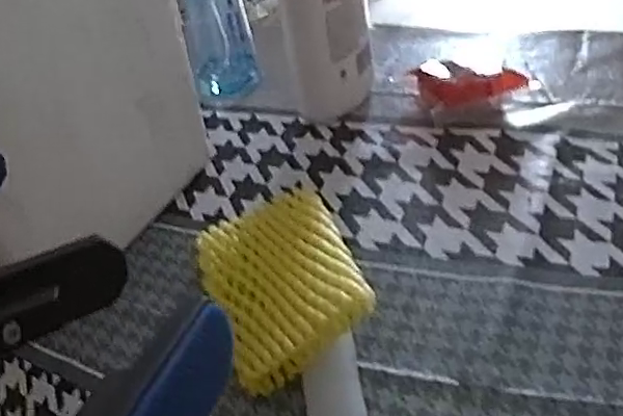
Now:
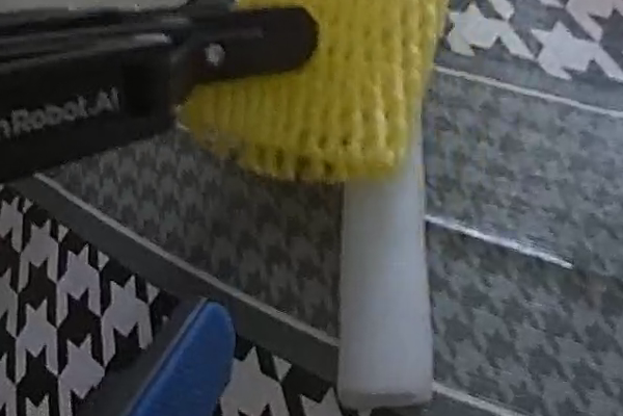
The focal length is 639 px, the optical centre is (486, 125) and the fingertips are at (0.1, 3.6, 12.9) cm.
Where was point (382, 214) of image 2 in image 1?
[329, 362]
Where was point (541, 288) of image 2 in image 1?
[440, 399]
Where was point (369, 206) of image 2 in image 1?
[319, 358]
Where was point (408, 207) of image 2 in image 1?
[345, 357]
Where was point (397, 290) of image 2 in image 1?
[346, 409]
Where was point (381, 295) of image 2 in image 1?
[336, 413]
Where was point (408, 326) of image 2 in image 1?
out of view
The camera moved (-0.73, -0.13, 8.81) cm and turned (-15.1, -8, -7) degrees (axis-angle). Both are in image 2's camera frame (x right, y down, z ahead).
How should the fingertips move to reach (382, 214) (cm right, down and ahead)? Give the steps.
Match in image 1: (329, 362)
Lens distortion: too large to triangulate
Depth: about 16.5 cm
Right of the camera = (x - centre x) * depth / focal length = (382 - 486) * 16.5 / 639 = -2.7 cm
Down from the camera = (y - centre y) * depth / focal length = (214 - 125) * 16.5 / 639 = 2.3 cm
From the fingertips = (right, down, depth) - fingertips = (-2.7, 2.3, 16.5) - (0.1, 3.6, 12.9) = (-2.8, -1.3, 3.6) cm
Is that point where the fingertips would close? no
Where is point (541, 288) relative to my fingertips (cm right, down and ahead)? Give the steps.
Match in image 1: (440, 399)
Lens distortion: too large to triangulate
Depth: about 16.1 cm
Right of the camera = (x - centre x) * depth / focal length = (541 - 486) * 16.1 / 639 = 1.4 cm
Down from the camera = (y - centre y) * depth / focal length = (288 - 125) * 16.1 / 639 = 4.1 cm
From the fingertips = (right, down, depth) - fingertips = (1.4, 4.1, 16.1) - (0.1, 3.6, 12.9) = (1.3, 0.5, 3.2) cm
Is that point where the fingertips would close? no
